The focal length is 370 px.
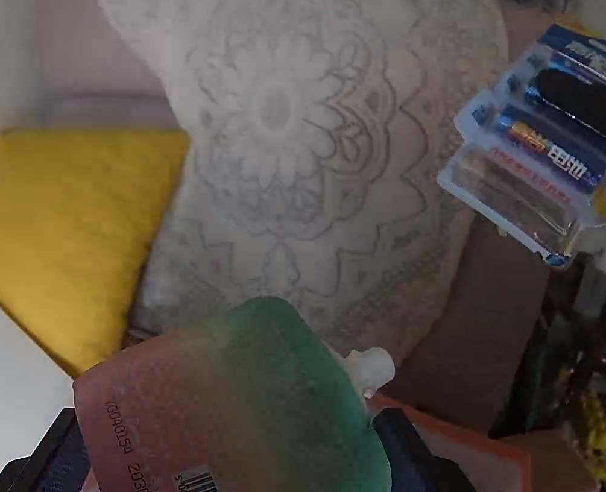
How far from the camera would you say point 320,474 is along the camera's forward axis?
8.2 centimetres

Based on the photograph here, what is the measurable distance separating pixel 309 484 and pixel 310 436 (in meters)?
0.012

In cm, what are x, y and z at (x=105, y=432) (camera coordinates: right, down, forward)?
(-4.9, 4.7, 7.9)

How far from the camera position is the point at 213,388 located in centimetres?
8.9

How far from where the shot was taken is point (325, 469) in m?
0.082

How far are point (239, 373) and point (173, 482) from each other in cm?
3.2

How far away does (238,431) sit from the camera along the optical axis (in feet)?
0.275

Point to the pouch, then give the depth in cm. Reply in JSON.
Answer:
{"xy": [231, 445], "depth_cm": 8.2}

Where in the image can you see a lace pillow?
(315, 143)

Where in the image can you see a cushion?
(68,228)

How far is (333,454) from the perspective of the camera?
0.084 meters

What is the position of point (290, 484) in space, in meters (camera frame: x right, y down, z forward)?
(-0.001, 0.056, 0.080)

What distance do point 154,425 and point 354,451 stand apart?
0.050 metres

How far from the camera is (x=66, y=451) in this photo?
0.237ft

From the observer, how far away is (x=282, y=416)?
88 mm

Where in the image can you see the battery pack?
[544,149]

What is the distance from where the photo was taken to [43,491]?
57mm

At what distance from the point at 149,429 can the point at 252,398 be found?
1.08 inches

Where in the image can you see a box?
[484, 439]
